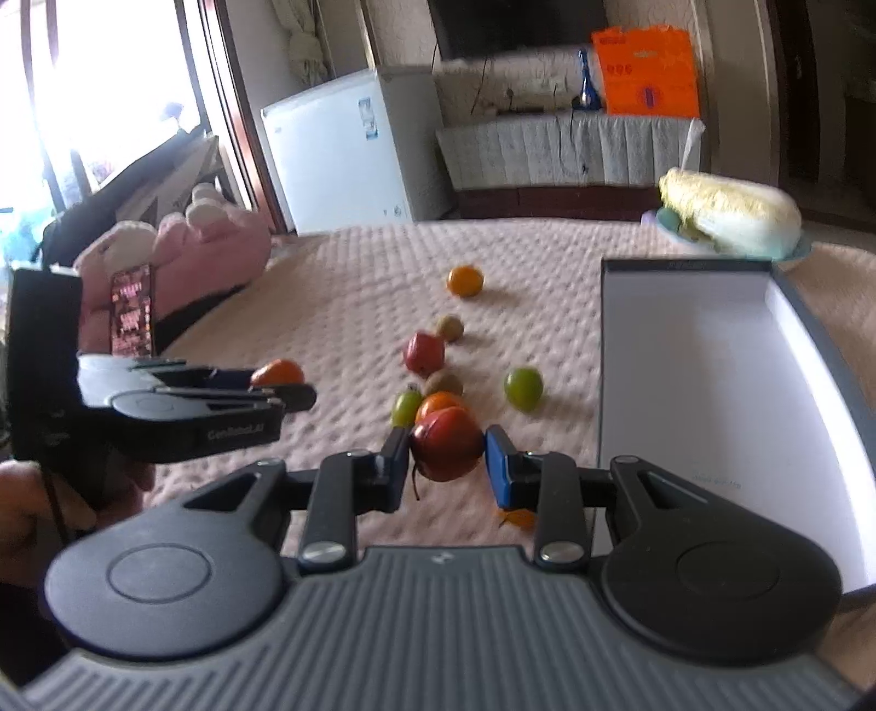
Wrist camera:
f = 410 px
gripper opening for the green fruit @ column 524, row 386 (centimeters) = 2.6
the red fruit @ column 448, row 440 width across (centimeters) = 2.4
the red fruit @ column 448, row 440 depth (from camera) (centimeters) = 13.3
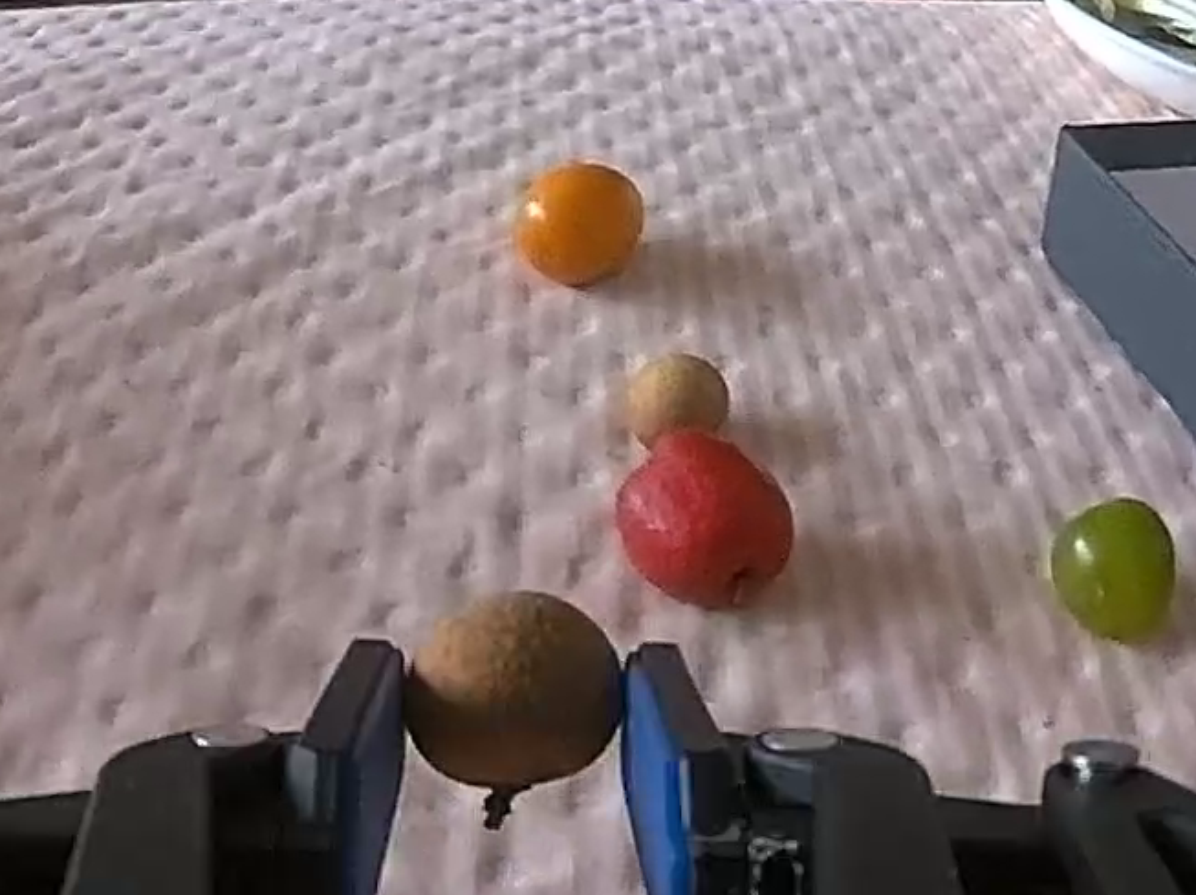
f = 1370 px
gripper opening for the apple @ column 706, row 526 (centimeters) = 3.5
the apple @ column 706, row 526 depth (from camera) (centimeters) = 26.6
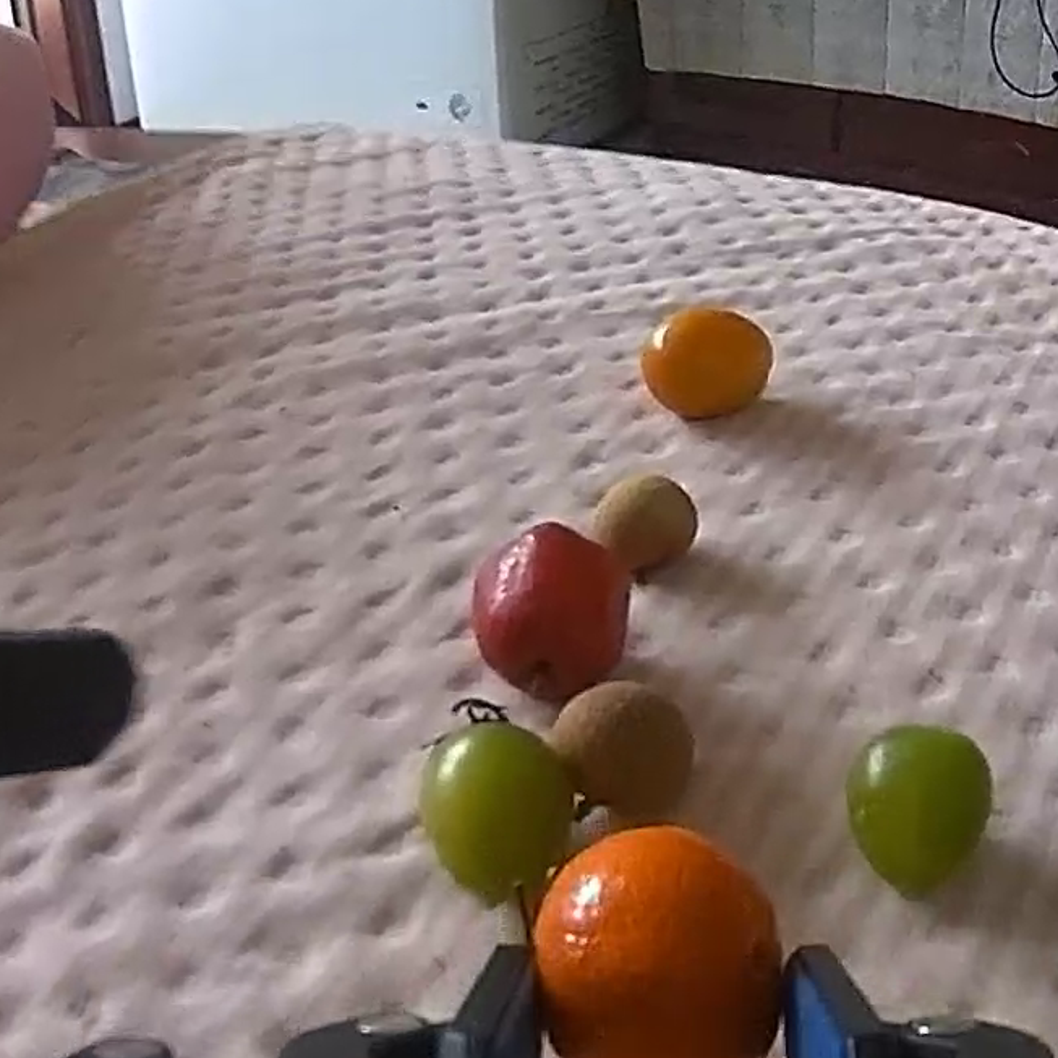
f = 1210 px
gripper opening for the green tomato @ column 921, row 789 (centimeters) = 2.8
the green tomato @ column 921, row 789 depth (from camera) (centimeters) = 20.9
